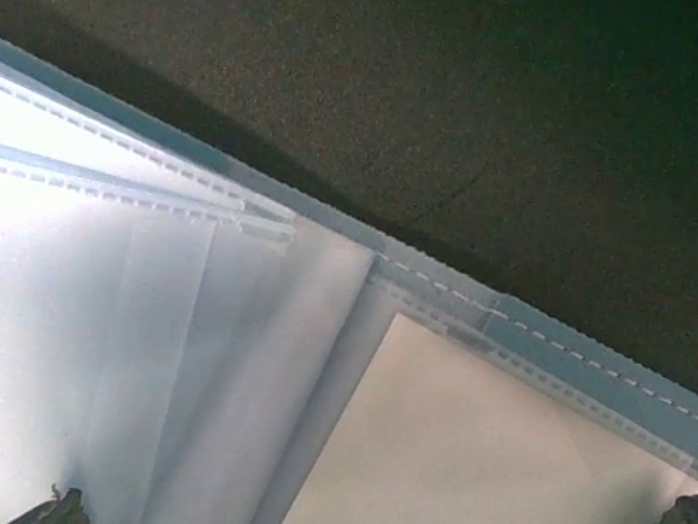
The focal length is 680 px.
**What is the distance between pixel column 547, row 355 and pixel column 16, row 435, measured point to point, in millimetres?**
Just about 76 mm.

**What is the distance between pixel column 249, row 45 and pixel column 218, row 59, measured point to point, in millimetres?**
Just about 5 mm.

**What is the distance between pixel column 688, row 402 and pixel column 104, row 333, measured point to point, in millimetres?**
Just about 85 mm.

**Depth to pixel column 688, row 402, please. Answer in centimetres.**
About 9.8 cm from the camera.

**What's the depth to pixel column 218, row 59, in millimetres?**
Close to 100 mm.

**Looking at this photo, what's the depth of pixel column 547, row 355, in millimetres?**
That's 97 mm.

